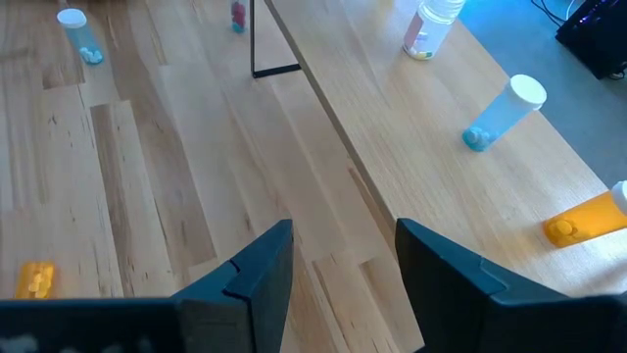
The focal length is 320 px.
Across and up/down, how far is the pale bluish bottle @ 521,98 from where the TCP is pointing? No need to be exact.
You'd go 5 inches right and 1 inch up.
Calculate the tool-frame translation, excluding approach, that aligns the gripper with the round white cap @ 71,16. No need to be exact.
12 inches left and 4 inches up should do it.
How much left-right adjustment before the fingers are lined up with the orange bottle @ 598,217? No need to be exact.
7 inches right.
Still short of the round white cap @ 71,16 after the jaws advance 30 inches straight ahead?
no
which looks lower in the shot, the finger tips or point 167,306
In the shot, point 167,306 appears lower than the finger tips.
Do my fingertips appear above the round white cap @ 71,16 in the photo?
No.
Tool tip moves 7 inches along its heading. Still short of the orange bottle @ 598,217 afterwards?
no
